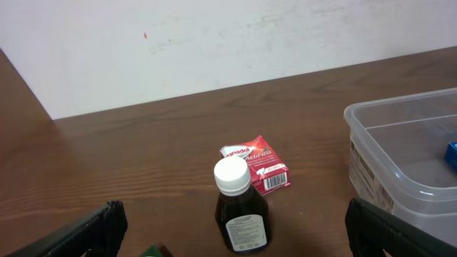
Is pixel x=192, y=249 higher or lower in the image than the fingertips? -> lower
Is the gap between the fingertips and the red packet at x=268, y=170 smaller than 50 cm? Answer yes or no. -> yes
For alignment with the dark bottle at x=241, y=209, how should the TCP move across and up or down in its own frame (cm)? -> right by 1.1 cm, down by 8.3 cm
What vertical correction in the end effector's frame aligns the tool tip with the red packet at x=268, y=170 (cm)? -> down by 10.4 cm
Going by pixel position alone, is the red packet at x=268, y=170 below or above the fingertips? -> above
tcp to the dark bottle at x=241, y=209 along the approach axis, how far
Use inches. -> about 3.3 in
